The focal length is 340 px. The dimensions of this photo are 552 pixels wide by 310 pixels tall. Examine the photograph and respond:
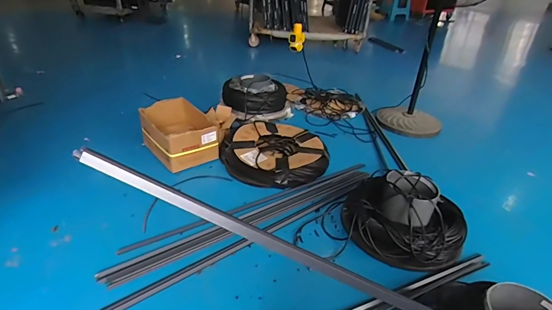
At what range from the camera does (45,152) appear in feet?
5.717

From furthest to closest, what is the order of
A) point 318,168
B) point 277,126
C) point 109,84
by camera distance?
1. point 109,84
2. point 277,126
3. point 318,168

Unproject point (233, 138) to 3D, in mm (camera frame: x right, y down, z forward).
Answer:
(-219, -82, 1747)

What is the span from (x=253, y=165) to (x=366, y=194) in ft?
1.718

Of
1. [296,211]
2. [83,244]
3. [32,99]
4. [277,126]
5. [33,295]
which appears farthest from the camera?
[32,99]

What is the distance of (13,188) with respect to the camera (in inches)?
58.40

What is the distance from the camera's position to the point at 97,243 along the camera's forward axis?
119.5 cm

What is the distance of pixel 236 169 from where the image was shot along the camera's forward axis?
5.247ft

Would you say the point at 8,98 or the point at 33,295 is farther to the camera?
the point at 8,98

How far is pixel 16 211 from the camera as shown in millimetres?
1347

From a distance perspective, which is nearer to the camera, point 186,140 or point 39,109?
point 186,140

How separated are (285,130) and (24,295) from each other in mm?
1300

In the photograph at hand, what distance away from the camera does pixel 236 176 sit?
1.584 metres

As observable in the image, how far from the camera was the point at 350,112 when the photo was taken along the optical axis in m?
2.209

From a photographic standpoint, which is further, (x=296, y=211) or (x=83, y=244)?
(x=296, y=211)

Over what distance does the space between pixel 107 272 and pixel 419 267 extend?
41.52 inches

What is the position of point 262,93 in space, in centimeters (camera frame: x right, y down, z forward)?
(-8.1, -36.8, 206.1)

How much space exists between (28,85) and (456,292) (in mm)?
2584

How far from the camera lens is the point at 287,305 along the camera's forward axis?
3.479 feet

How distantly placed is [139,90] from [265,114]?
3.212ft

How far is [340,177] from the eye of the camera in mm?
1616

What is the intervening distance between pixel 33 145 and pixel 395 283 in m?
1.854

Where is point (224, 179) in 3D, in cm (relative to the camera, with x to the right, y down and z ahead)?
(-23.8, 11.2, 159.7)
